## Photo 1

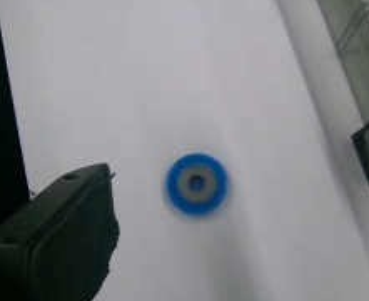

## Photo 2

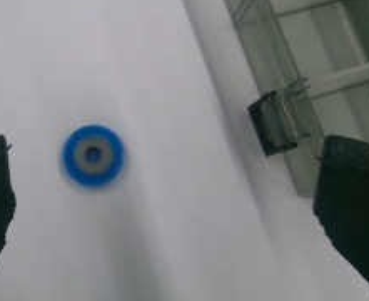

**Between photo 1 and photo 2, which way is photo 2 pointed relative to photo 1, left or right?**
Right

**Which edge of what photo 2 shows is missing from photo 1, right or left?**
Right

